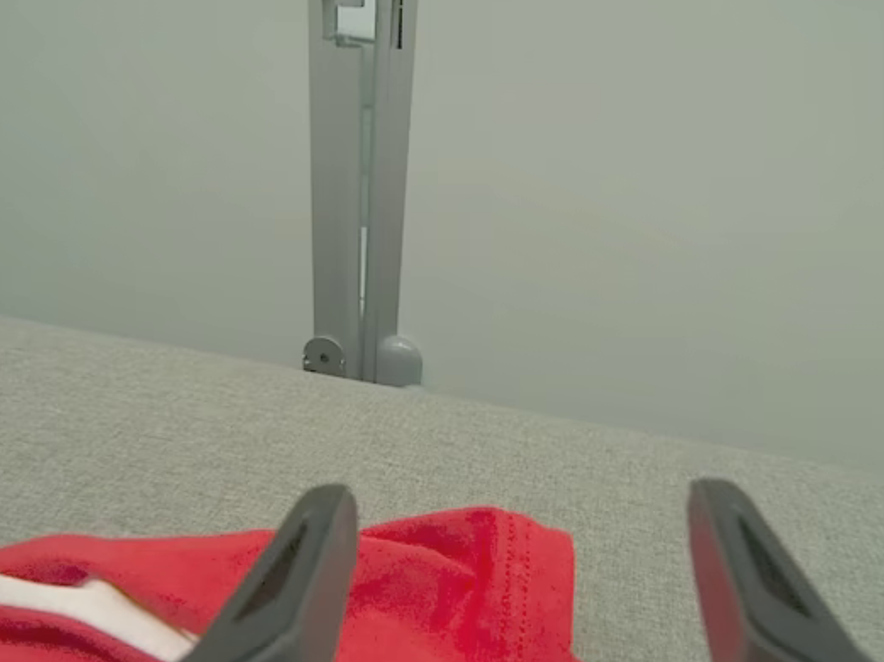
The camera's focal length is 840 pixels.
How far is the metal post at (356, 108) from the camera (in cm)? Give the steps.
True size: about 7.6 cm
Opposite edges: (311, 108), (411, 109)
Apparent size = sqrt((411 - 311)^2 + (109 - 108)^2) = 100 px
Depth = focal length * true size / apparent size = 840 * 7.6 / 100 = 63.8 cm
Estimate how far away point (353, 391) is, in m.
0.40
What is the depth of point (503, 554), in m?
0.23
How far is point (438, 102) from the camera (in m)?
0.62
